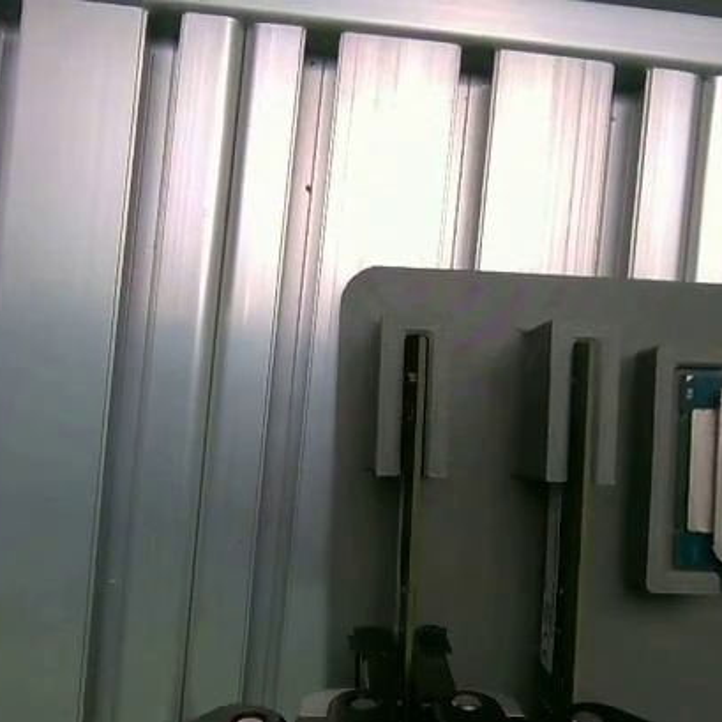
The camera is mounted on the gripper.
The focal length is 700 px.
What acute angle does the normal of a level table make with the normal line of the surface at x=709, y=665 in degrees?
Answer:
1
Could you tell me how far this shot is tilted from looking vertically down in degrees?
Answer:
6
